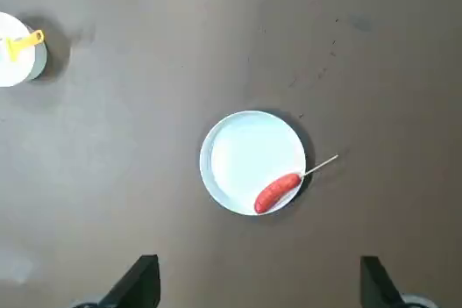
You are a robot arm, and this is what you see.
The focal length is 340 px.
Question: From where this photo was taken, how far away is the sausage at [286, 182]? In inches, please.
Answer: 22.6

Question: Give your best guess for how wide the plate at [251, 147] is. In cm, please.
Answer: 17.9

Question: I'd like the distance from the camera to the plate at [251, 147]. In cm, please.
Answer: 59.2

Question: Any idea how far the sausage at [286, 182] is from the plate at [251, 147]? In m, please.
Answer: 0.086

